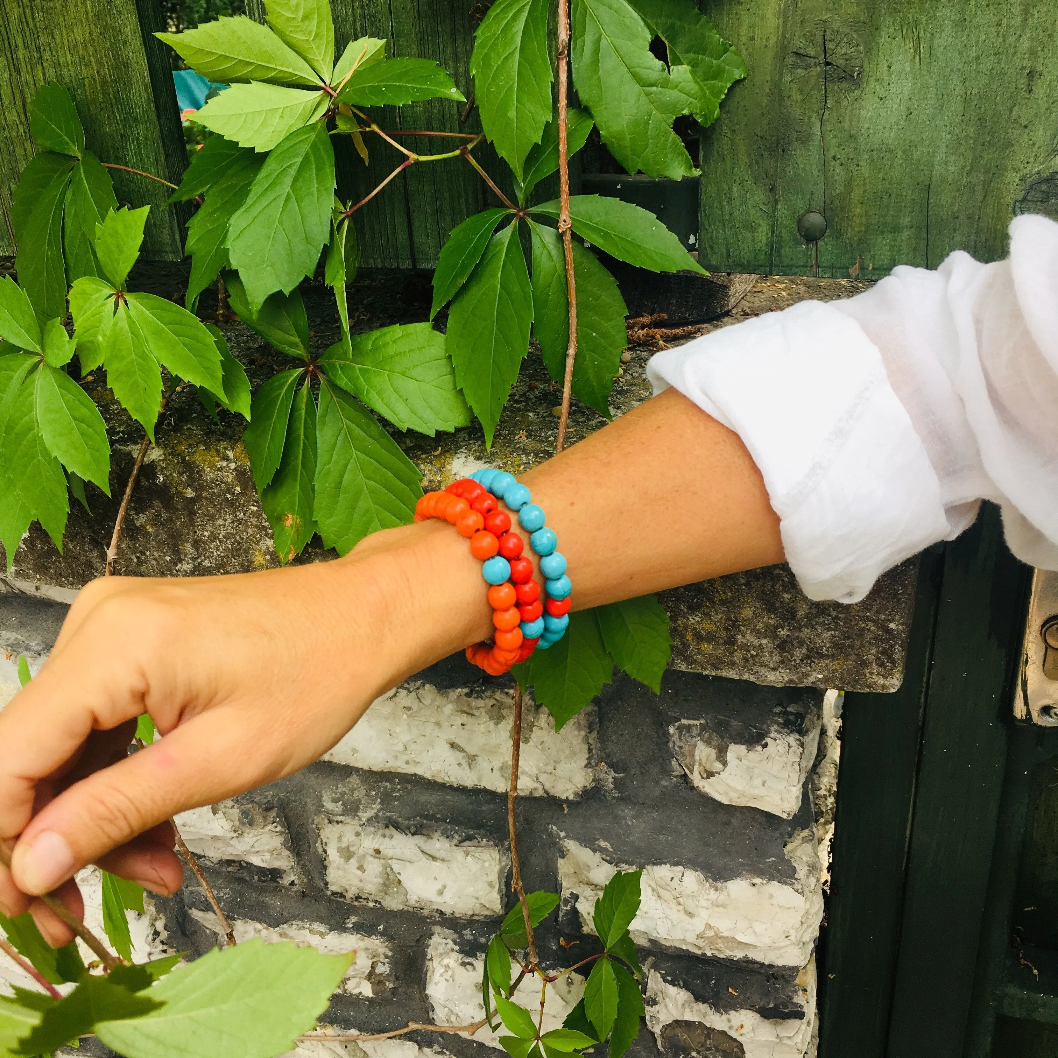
Operator: Out of the green leaf near (x=492, y=327) and the white painted brick near (x=468, y=742), which one is the farther away?
Robot: The white painted brick.
Operator: Is the spot at pixel (x=736, y=535) further away from the camera than the spot at pixel (x=745, y=173)?
Robot: No.
Operator: Is the spot at pixel (x=350, y=672) nearer to the point the photo was taken from than the spot at pixel (x=586, y=269)?
Robot: Yes.
Operator: Estimate depth: the beaded bracelet near (x=541, y=548). Report lengths in metres. A rough figure will do.
Robot: 0.59 meters.
Operator: depth from camera for the white fabric cuff
Report lengths in metres. A rough figure will do.
Robot: 0.58 meters.
Operator: The white fabric cuff near (x=818, y=441) from the beaded bracelet near (x=541, y=548), distance, in metres? A rough figure will do.
Robot: 0.12 meters.
